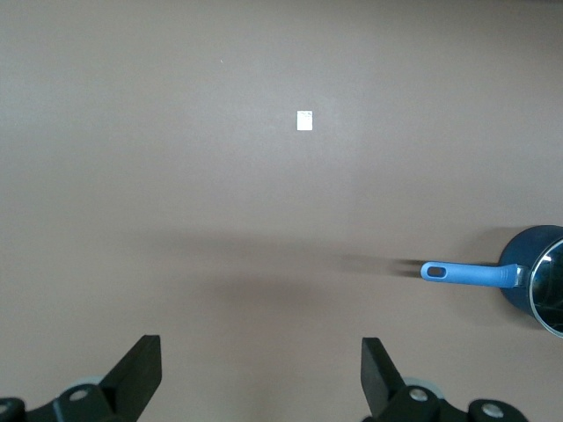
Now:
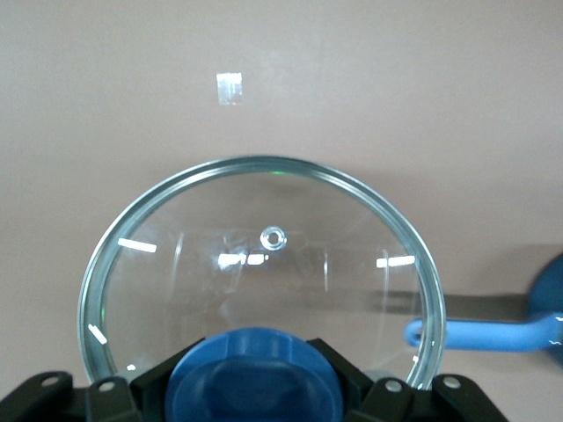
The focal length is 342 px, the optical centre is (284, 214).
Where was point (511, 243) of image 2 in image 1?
[485, 226]
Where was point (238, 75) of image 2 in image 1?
[310, 112]
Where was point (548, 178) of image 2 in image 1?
[505, 182]
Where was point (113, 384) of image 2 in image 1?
on the gripper
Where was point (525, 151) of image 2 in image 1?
[489, 165]
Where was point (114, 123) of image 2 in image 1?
[228, 139]
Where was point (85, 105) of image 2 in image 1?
[210, 127]
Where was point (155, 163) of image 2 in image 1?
[251, 166]
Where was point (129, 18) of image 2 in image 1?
[246, 76]
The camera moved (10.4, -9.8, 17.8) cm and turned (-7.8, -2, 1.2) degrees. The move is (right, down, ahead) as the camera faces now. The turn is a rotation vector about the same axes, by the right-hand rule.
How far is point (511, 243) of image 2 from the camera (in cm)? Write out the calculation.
In image 1: (485, 226)
Lens distortion: small
With the camera's turn undone = (485, 226) rotated by (7.8, 2, -1.2) degrees = (502, 175)
Parallax in y = 175 - 243 = -68 px
Pixels from centre = 175 - 214 = -39 px
Depth = (focal length * move down - pixels from centre * move ahead) / parallax = (342 * (-9.8) - (-39) * 17.8) / (-68) = (-3351.6 - (-694.2)) / (-68) = -2657.4 / (-68) = 39.1 cm
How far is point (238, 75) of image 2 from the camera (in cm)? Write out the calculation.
In image 1: (310, 112)
Lens distortion: small
With the camera's turn undone = (310, 112) rotated by (7.8, 2, -1.2) degrees = (321, 58)
Parallax in x = 321 - 238 = 83 px
Pixels from centre = 321 - 284 = 37 px
Depth = (focal length * move right - pixels from centre * move ahead) / parallax = (342 * 10.4 - 37 * 17.8) / 83 = (3556.8 - 658.6) / 83 = 2898.2 / 83 = 34.9 cm
